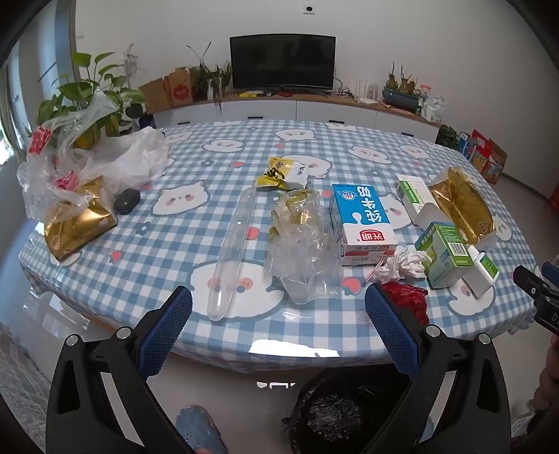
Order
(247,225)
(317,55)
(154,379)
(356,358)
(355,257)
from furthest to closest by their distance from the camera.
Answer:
(317,55) → (154,379) → (247,225) → (355,257) → (356,358)

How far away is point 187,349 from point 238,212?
0.199m

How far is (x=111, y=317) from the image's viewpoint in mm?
193

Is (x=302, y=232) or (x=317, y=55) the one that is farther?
(x=317, y=55)

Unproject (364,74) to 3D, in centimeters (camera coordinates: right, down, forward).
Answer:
(65.1, -115.3, 120.1)

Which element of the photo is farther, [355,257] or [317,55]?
[317,55]

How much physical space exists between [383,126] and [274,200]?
56.06 inches

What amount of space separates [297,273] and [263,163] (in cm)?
27.5

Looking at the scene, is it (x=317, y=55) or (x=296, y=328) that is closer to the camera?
(x=296, y=328)

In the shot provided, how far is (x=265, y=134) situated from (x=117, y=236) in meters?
0.414

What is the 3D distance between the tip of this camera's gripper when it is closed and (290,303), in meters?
0.098

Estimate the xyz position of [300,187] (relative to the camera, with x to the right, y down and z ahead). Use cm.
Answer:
(3.5, -6.4, 31.8)

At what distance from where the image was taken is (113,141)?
0.361 m

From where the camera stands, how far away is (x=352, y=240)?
222mm

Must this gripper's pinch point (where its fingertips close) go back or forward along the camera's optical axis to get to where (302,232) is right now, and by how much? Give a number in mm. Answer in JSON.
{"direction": "forward", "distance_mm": 77}

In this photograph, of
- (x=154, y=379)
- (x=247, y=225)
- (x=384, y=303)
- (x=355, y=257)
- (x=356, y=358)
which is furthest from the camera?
(x=154, y=379)

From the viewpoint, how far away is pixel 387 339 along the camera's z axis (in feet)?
0.254

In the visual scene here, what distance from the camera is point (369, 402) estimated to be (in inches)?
14.83

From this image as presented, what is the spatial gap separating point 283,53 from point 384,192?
137.8 centimetres

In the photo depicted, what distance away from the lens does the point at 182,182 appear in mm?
372

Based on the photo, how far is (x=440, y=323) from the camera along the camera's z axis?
7.23 inches

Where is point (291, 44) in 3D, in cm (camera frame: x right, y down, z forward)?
(9.4, -124.6, 105.1)

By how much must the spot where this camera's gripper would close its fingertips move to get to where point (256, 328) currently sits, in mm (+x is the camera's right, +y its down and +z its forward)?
(-21, 64, 68)

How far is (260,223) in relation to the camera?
29.7cm

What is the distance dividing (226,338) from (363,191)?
0.251 meters

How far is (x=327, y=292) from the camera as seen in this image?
222mm

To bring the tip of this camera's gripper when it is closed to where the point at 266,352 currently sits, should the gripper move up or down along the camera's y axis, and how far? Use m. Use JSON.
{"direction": "down", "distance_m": 0.083}
